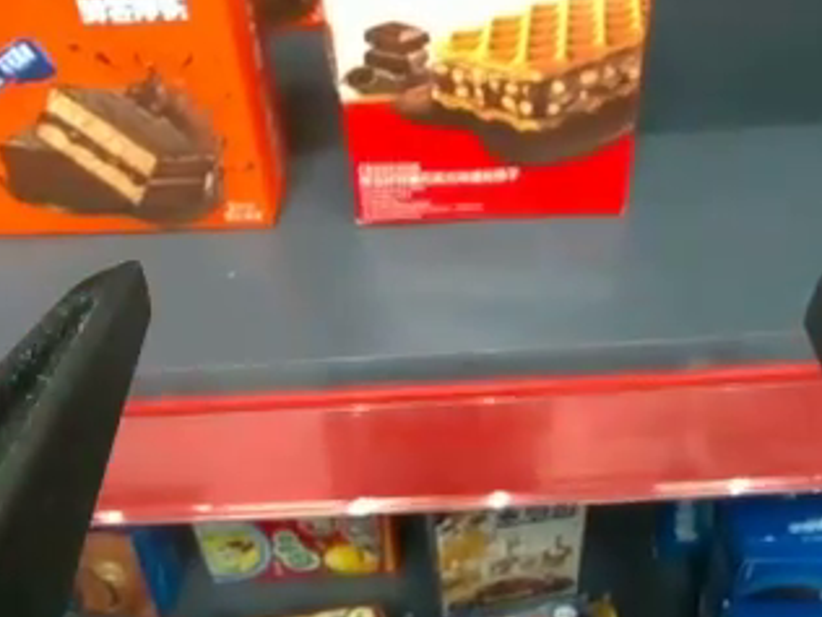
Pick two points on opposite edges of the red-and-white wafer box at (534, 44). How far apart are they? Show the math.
True span ≈ 9.6 cm
Endpoints: (331, 44), (646, 44)
Span in the image = 646 − 331 = 315 px
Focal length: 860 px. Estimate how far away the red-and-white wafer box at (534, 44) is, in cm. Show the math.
Depth = focal length × true span ÷ span in the image = 860 × 9.6 ÷ 315 = 26.2 cm
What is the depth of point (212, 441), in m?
0.254
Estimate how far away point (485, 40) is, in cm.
26.0
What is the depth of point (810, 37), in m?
0.405
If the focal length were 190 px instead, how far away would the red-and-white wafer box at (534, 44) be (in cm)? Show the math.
Depth = focal length × true span ÷ span in the image = 190 × 9.6 ÷ 315 = 5.8 cm
